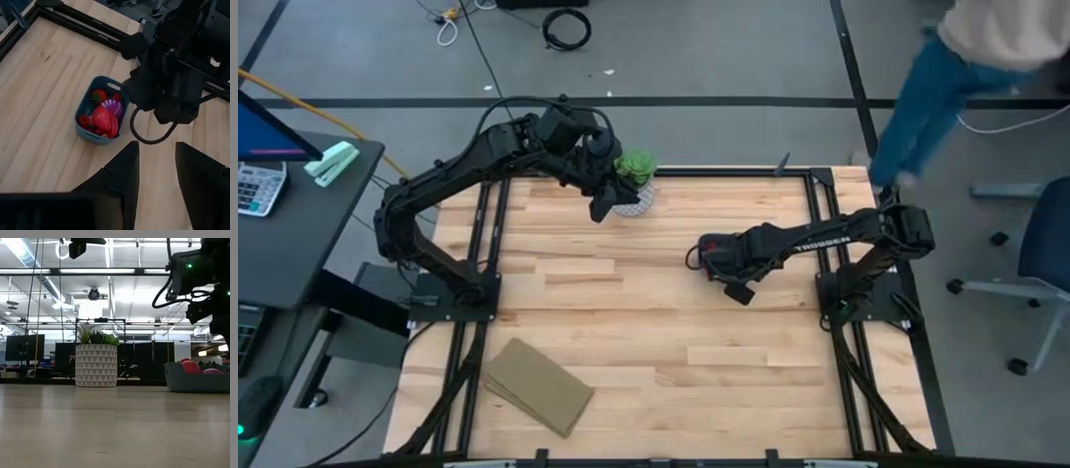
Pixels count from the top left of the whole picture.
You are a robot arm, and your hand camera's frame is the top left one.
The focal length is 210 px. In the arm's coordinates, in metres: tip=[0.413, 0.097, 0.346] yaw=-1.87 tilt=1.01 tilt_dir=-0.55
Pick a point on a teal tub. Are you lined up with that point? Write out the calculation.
Teal tub: pixel (88, 130)
Where the gripper would land if lowered straight down: (75, 229)
Offset right in the image: about -0.009 m (measured in the arm's xy plane; from this camera angle, the point appears right of the landing spot)
Offset up in the image: about 0.191 m
Image right, in the arm's axes = (cos(yaw), sin(yaw)) = (cos(-1.87), sin(-1.87)) = (-0.295, -0.956)
Image up, in the arm's axes = (-sin(yaw), cos(yaw)) = (0.956, -0.295)
Move = offset right * image right + offset up * image up = -0.009 * (-0.295, -0.956) + 0.191 * (0.956, -0.295) = (0.185, -0.048) m
Target = tip + move = (0.413, 0.097) + (0.185, -0.048) = (0.598, 0.049) m
Length of the move = sqrt(0.185^2 + (-0.048)^2) = 0.191 m
Lined up (within 0.02 m)? 0.191 >= 0.02, so no
